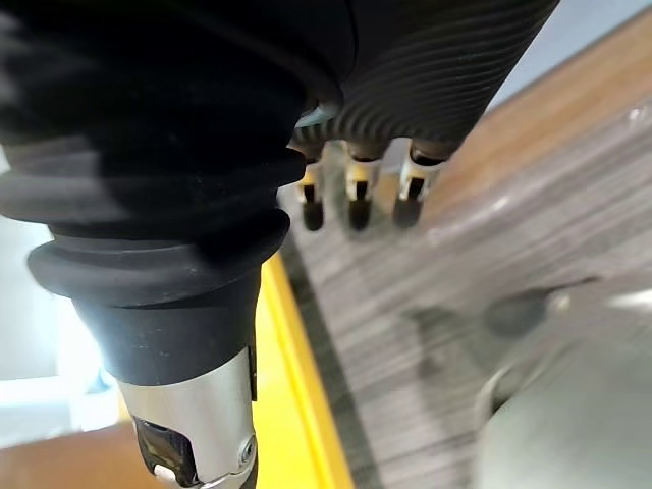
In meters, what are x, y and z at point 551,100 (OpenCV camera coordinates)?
(0.360, -0.242, 0.476)

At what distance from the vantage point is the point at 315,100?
6.8cm

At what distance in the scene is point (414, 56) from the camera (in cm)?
6.5

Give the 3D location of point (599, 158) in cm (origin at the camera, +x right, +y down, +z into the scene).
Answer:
(45.0, -15.8, 49.2)

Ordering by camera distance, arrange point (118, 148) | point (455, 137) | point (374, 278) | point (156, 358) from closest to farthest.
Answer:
point (118, 148), point (156, 358), point (455, 137), point (374, 278)

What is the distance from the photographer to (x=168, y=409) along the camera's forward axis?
0.246 ft

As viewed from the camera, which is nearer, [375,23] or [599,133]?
[375,23]

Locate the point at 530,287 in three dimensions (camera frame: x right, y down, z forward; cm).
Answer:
(34.6, 5.2, 50.7)

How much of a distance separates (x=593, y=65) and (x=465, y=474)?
66.1 cm

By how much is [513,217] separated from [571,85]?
0.687 ft

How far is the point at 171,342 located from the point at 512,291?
57.5 cm

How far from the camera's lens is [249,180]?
0.06m

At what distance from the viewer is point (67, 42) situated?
0.04 meters

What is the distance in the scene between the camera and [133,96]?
44 millimetres

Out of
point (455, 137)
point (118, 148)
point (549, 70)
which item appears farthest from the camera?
point (549, 70)

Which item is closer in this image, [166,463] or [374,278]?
[166,463]

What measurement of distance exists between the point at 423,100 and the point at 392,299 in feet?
1.82

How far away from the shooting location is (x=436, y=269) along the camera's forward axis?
57.8 cm

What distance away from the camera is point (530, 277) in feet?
1.67

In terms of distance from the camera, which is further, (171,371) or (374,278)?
(374,278)

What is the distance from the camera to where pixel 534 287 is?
0.50 meters

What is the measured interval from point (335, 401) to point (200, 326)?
0.63 meters

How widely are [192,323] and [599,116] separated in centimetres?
69.4
